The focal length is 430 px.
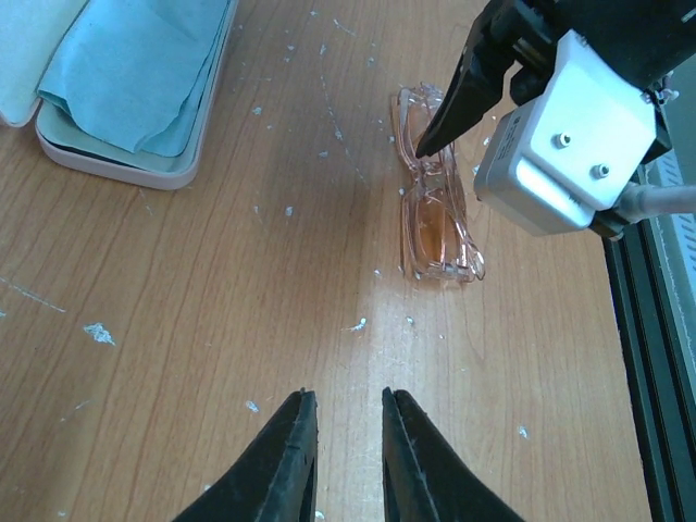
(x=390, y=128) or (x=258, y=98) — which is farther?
(x=390, y=128)

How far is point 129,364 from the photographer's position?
0.176 m

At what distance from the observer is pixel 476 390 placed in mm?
241

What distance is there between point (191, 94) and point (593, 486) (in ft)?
1.053

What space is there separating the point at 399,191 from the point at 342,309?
3.66 inches

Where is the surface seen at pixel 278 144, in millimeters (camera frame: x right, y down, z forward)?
(-39, -70, 250)

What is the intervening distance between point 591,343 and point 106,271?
0.301m

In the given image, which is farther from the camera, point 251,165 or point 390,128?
point 390,128

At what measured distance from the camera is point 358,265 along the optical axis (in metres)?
0.240

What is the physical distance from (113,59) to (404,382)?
0.222 meters

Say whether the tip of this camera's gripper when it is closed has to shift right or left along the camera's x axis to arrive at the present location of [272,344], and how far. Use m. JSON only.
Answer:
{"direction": "left", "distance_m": 0.036}

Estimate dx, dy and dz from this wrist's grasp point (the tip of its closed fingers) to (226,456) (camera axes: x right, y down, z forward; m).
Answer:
(-0.051, 0.047, 0.083)

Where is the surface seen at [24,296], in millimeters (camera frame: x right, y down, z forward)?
(-129, 14, 170)

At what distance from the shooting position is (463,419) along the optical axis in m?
0.230

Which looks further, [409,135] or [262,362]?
[409,135]

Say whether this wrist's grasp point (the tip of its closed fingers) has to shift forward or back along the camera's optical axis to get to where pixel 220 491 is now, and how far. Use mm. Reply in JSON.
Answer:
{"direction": "back", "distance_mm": 39}

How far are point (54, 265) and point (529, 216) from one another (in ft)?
0.643

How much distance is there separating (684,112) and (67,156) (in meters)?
0.634

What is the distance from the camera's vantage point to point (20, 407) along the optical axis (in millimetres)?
156

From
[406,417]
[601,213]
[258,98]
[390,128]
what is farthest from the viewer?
[390,128]

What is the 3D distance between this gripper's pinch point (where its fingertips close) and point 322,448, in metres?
0.112

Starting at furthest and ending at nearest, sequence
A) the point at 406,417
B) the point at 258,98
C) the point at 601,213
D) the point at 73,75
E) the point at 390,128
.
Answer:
the point at 390,128, the point at 258,98, the point at 73,75, the point at 601,213, the point at 406,417

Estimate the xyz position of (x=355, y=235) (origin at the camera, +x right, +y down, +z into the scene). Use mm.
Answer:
(6, -16, 248)

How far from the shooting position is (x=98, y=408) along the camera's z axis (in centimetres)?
16.6

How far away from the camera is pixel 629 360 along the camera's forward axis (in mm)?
304

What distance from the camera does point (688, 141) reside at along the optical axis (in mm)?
478

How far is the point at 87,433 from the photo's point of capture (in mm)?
161
